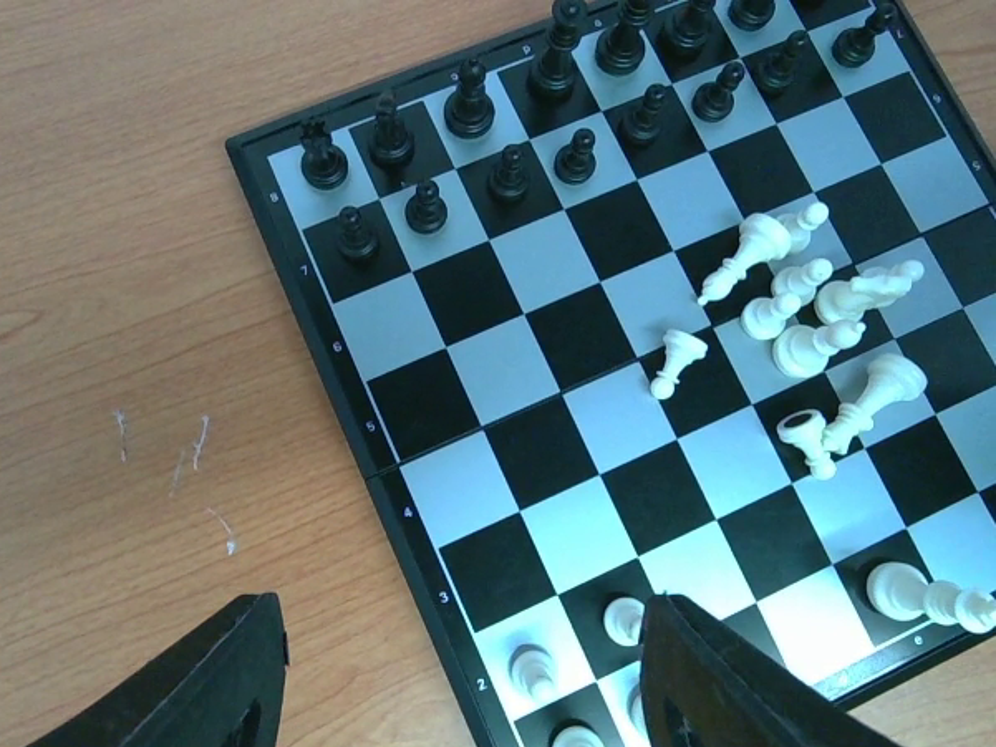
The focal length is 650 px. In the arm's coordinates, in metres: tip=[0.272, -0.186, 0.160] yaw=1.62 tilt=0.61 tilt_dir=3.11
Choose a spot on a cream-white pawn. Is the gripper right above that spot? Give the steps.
Cream-white pawn: pixel (685, 348)
Going straight down, the gripper lands at: (445, 566)
Error right in the image ≈ 0.084 m
Error up in the image ≈ 0.074 m
Image right, in the arm's axes = (cos(yaw), sin(yaw)) = (cos(1.62), sin(1.62)) = (-0.049, 0.999)
Image up, in the arm's axes = (-sin(yaw), cos(yaw)) = (-0.999, -0.049)
Move = error right · image right + error up · image up = 0.084 · (-0.049, 0.999) + 0.074 · (-0.999, -0.049) = (-0.078, 0.080) m
Target = tip + move = (0.272, -0.186) + (-0.078, 0.080) = (0.194, -0.106) m
Distance to move = √((-0.078)² + 0.080²) = 0.112 m
Lined up (within 0.02 m)? 0.112 ≥ 0.02, so no
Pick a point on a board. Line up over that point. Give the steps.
Board: pixel (489, 355)
Going straight down, the gripper lands at: (445, 566)
Error right in the image ≈ 0.016 m
Error up in the image ≈ 0.075 m
Image right, in the arm's axes = (cos(yaw), sin(yaw)) = (cos(1.62), sin(1.62)) = (-0.049, 0.999)
Image up, in the arm's axes = (-sin(yaw), cos(yaw)) = (-0.999, -0.049)
Move = error right · image right + error up · image up = 0.016 · (-0.049, 0.999) + 0.075 · (-0.999, -0.049) = (-0.076, 0.012) m
Target = tip + move = (0.272, -0.186) + (-0.076, 0.012) = (0.196, -0.174) m
Distance to move = √((-0.076)² + 0.012²) = 0.077 m
Lined up already (within 0.02 m)? 0.077 ≥ 0.02, so no
